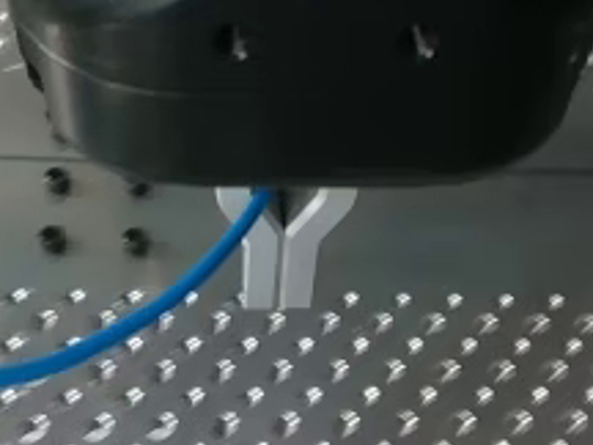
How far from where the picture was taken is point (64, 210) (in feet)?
1.02

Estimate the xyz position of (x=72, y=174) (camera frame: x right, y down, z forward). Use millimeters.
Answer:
(-89, -19, 325)

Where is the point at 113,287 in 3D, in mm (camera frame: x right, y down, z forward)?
(-65, 23, 293)

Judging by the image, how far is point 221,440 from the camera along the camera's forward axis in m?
0.26

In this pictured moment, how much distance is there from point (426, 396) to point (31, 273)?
14.4 centimetres

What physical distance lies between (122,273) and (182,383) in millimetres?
50

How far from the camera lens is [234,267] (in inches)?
12.16

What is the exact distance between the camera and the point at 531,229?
0.35m

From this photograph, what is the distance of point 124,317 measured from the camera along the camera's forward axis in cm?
27.9

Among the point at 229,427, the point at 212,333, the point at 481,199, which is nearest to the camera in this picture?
the point at 229,427

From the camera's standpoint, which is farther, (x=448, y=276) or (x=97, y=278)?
(x=448, y=276)

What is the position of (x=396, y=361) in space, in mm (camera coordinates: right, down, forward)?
(35, 49, 295)

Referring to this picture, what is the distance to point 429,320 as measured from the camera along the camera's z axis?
30.9 centimetres

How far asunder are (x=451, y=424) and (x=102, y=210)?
149 mm

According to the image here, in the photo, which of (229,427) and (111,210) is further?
(111,210)

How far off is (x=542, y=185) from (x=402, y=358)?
11.9 cm

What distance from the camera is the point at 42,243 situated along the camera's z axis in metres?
0.29

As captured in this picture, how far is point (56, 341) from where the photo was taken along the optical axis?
27.3cm

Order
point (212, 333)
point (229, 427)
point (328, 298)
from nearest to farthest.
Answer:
point (229, 427) < point (212, 333) < point (328, 298)

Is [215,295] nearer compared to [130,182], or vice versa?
[215,295]

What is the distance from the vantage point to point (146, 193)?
0.33 meters

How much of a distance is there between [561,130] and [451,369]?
15.4 centimetres
